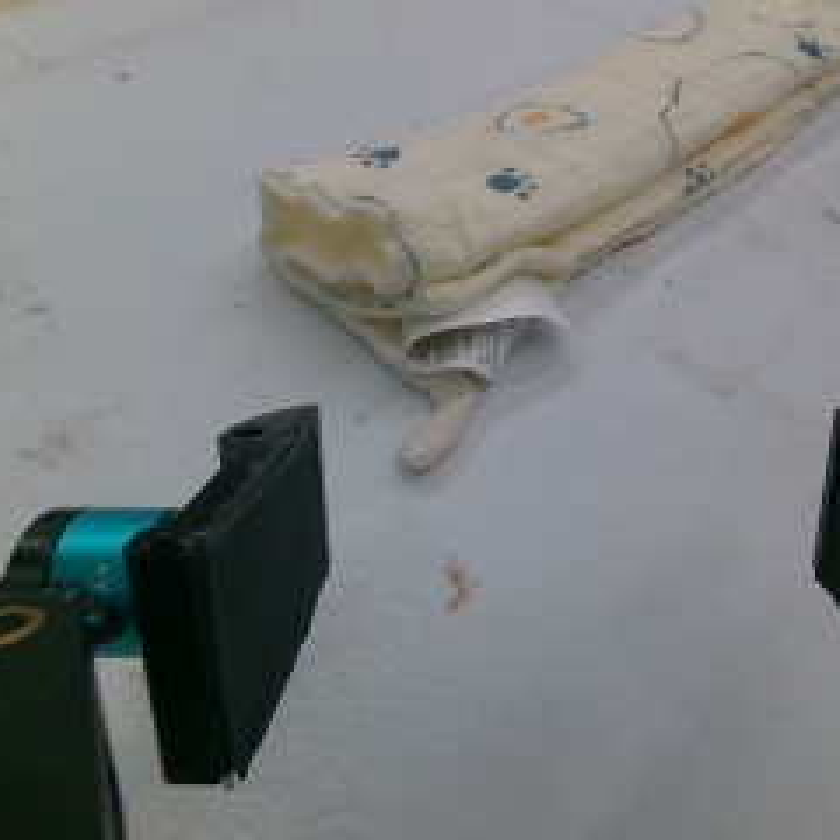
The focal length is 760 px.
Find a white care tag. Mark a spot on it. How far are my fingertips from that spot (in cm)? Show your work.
Where the fingertips would meet: at (565, 470), depth ≈ 11.4 cm
White care tag: at (460, 341), depth ≈ 19.8 cm
Ahead = object depth - fingertip depth = 19.8 - 11.4 = 8.4 cm
Right of the fingertips ≈ -2.0 cm
Down from the fingertips ≈ -2.8 cm
Straight-line distance = √(ahead² + right² + down²) = √(8.4² + (-2.0)² + (-2.8)²) = 9.1 cm
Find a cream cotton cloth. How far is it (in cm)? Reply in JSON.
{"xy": [519, 190], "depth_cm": 21.5}
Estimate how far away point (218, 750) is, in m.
0.072
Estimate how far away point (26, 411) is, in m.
0.195
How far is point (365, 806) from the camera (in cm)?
13.8
